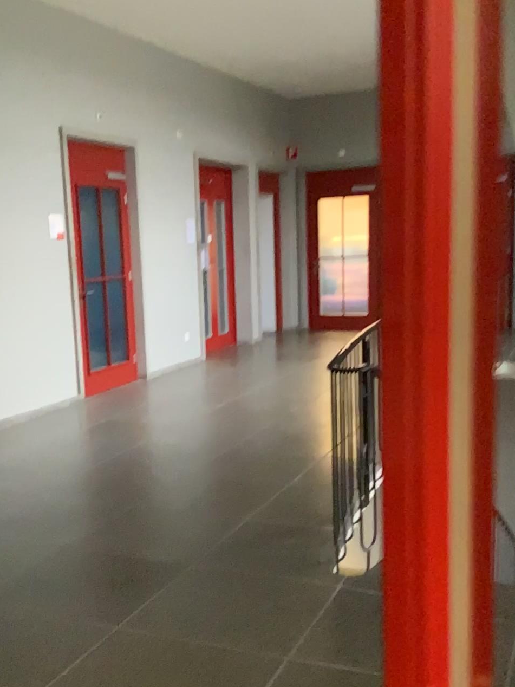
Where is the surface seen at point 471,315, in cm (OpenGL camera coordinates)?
(15, 2, -60)

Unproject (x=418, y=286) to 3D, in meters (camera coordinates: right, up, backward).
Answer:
(0.11, 0.04, -0.57)

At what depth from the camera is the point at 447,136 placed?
56 cm

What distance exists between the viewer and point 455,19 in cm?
56

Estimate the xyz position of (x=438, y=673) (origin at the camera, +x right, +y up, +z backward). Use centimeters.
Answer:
(13, -23, -60)

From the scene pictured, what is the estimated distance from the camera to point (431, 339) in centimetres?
58

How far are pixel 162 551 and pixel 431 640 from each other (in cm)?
358

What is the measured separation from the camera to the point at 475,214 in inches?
22.9

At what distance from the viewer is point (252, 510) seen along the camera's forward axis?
464 cm

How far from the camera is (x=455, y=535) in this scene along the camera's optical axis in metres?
0.63

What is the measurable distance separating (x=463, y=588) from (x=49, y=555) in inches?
143

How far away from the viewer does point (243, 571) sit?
12.3 ft

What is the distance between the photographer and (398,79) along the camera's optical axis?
57 centimetres

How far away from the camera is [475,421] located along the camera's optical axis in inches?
24.2
